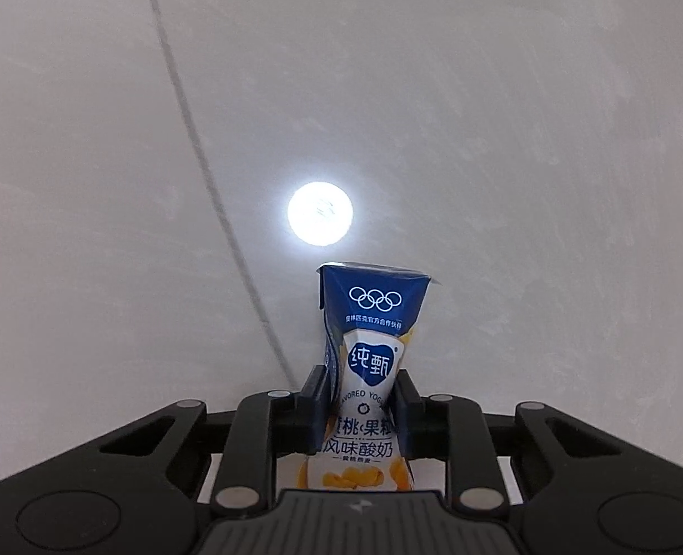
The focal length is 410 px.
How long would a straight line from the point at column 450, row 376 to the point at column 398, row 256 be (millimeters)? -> About 71 millimeters.
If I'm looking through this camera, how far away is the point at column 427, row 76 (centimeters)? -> About 23.5 centimeters.
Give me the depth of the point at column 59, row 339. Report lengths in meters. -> About 0.209 meters.
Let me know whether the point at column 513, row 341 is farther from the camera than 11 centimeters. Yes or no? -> Yes.
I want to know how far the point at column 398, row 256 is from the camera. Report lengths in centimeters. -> About 22.5 centimeters.
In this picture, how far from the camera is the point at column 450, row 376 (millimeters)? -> About 221 millimeters.
